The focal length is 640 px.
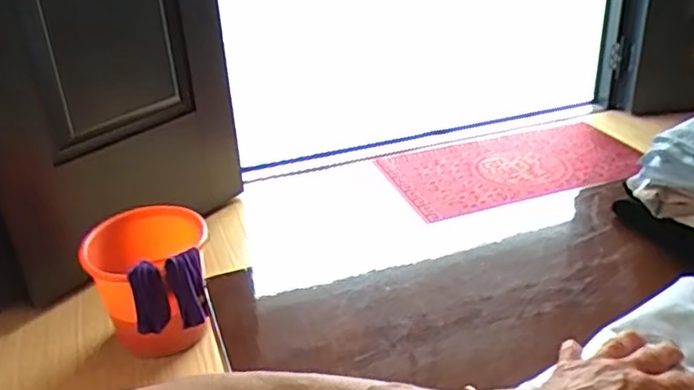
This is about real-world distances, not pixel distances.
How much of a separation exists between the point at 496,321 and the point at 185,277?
1.125 m

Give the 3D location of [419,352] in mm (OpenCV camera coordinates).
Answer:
(63, 137, 561)

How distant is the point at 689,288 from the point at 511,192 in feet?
6.123

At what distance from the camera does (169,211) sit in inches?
67.95

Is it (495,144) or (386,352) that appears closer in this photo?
(386,352)

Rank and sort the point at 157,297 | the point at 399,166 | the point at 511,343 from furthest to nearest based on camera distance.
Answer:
the point at 399,166
the point at 157,297
the point at 511,343

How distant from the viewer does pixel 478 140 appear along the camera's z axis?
274.9 centimetres

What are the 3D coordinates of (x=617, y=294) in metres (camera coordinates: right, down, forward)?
(0.260, 0.096, 0.618)

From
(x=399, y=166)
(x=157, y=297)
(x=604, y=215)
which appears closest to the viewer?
(x=604, y=215)

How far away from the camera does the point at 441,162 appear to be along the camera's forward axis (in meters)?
2.438

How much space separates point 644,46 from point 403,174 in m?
1.136

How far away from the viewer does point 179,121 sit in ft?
6.858

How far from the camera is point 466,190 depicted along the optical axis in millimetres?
2356

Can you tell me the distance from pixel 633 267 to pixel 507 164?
1792 mm

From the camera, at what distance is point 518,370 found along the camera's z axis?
1.793ft

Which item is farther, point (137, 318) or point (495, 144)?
point (495, 144)

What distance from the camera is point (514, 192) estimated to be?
242.9 centimetres

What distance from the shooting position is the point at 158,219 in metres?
1.706

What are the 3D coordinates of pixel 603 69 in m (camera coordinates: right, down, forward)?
(1.093, -0.534, 2.740)

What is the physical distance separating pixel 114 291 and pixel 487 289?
1160mm

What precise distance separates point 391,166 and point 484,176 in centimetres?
36.4

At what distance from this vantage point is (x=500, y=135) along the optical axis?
2.785m

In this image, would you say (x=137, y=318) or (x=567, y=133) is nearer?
(x=137, y=318)
